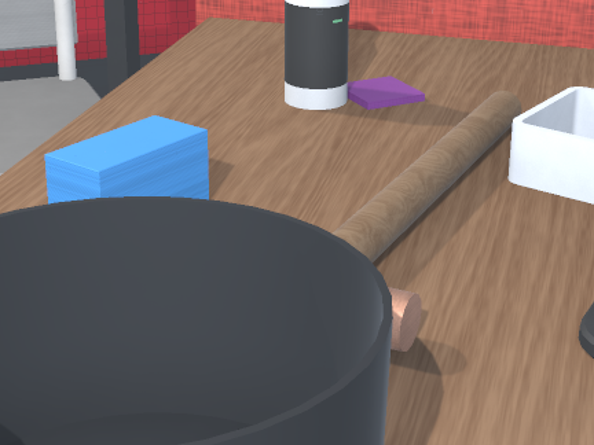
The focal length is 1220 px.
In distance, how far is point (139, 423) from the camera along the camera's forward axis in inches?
19.20

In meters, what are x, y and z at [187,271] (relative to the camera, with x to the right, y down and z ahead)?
(-0.041, 0.018, 0.470)

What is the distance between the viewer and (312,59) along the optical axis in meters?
0.839

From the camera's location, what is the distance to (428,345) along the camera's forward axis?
0.551 metres

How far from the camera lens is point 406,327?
1.769ft

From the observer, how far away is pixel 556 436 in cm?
48.4

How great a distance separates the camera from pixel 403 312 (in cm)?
53.2

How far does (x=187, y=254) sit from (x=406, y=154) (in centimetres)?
33.1

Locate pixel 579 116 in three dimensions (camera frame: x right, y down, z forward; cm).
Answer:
(18.5, -7.0, 78.9)

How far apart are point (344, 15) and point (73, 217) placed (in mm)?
419

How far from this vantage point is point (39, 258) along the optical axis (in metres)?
0.458

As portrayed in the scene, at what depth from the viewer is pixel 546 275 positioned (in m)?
0.616

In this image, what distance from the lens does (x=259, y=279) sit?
1.510 feet

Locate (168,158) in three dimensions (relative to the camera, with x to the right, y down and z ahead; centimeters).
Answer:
(-6.9, -3.4, 66.4)
